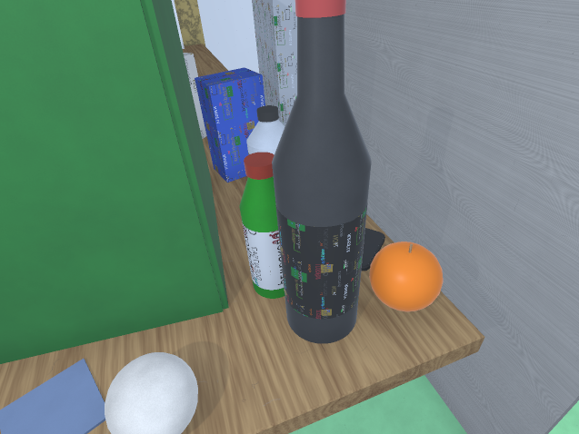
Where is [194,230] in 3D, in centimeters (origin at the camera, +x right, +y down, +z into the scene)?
(-8.6, 1.2, 31.6)

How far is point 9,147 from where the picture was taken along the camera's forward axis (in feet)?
0.78

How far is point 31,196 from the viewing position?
0.26m

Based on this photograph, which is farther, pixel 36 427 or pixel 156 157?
pixel 36 427

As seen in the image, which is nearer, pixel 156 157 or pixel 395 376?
pixel 156 157

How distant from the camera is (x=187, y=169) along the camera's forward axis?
0.932ft

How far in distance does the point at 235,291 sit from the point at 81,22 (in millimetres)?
294

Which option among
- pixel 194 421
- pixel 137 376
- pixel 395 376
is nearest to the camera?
pixel 137 376

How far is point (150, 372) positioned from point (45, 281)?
0.14 metres

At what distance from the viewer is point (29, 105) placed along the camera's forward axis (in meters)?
0.23

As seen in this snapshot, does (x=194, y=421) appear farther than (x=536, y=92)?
No

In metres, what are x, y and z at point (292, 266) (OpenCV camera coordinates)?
(0.002, 0.043, 0.299)

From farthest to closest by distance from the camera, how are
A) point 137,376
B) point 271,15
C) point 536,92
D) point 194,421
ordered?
1. point 536,92
2. point 271,15
3. point 194,421
4. point 137,376

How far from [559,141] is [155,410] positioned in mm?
658

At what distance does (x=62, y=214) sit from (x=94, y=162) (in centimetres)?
5.6

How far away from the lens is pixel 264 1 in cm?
48.9

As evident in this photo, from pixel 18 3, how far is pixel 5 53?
0.03m

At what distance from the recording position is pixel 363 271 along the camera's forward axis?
1.391ft

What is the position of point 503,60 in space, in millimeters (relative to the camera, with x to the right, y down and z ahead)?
(372, -273, 606)

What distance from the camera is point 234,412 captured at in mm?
300

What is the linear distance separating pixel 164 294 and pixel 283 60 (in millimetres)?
345

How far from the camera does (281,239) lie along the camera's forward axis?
29.7 centimetres

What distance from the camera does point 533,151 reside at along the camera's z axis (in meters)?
0.60
